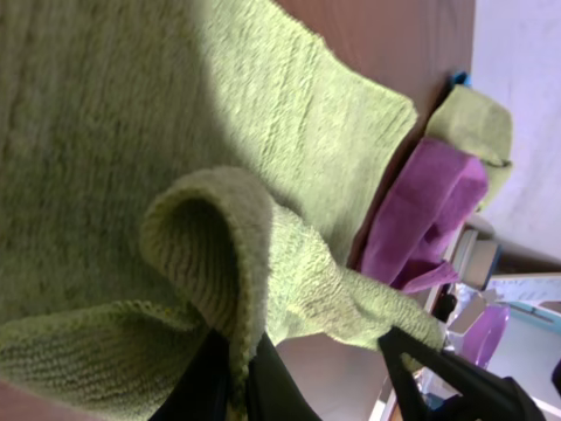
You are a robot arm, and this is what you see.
[INFO] sideways offset of the cloth at (436, 192) from fingertips: 7.6 in to the right
